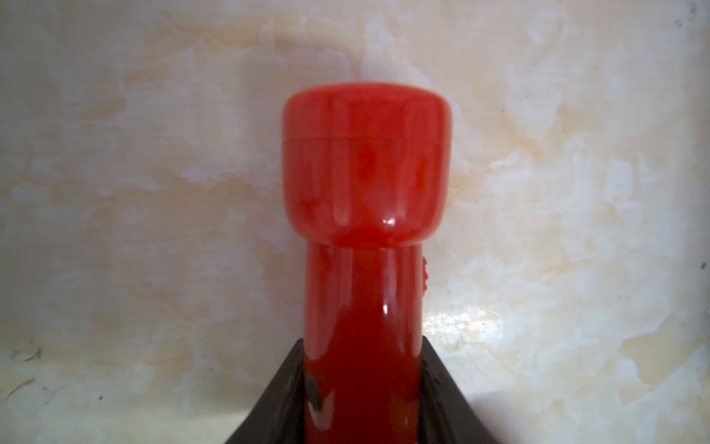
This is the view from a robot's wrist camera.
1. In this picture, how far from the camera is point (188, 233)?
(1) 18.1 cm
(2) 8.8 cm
2
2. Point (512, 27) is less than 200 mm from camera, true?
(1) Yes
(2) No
1
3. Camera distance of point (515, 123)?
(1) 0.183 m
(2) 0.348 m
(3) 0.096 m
3
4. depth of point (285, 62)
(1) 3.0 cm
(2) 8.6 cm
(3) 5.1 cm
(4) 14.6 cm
2
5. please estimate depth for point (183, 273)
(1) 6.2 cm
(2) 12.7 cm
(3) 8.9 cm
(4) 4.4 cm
3
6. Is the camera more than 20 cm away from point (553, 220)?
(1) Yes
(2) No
2
